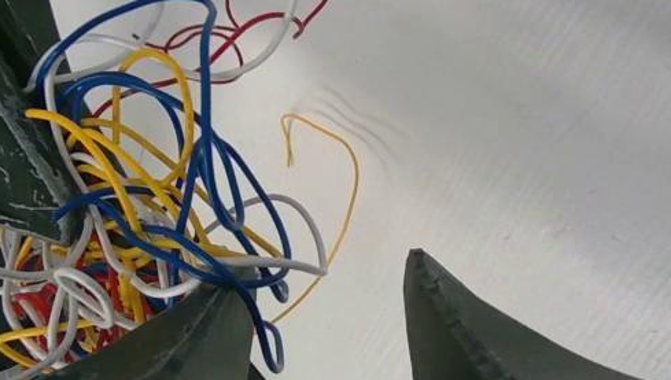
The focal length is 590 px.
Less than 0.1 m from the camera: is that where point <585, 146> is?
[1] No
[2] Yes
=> [1] No
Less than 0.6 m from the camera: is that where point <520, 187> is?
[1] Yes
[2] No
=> [1] Yes
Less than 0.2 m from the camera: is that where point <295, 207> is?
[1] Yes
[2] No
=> [2] No
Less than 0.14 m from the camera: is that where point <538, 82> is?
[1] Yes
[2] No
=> [2] No
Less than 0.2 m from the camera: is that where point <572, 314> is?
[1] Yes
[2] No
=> [2] No
